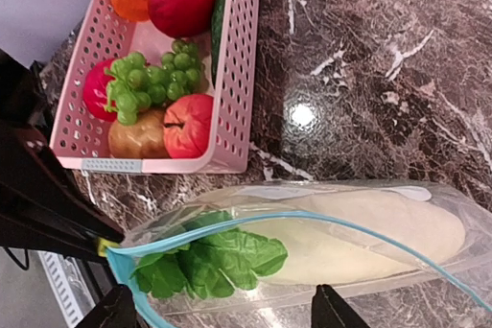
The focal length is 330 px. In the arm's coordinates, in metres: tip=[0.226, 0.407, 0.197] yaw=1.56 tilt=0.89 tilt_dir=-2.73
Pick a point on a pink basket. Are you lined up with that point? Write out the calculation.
Pink basket: at (232, 68)
Going straight down, the gripper lands at: (288, 279)
Error right in the picture ~ -0.053 m
Error up in the picture ~ 0.163 m
Picture right, in the arm's axes = (cos(yaw), sin(yaw)) = (cos(1.56), sin(1.56)) = (0.011, 1.000)
Picture up, in the arm's axes = (-sin(yaw), cos(yaw)) = (-1.000, 0.011)
Move = error right * picture right + error up * picture up = -0.053 * (0.011, 1.000) + 0.163 * (-1.000, 0.011) = (-0.164, -0.051) m
Target = tip + move = (0.226, 0.407) + (-0.164, -0.051) = (0.062, 0.356) m
Distance to move = sqrt((-0.164)**2 + (-0.051)**2) = 0.172 m
Lined up (within 0.02 m)? 0.172 >= 0.02, so no
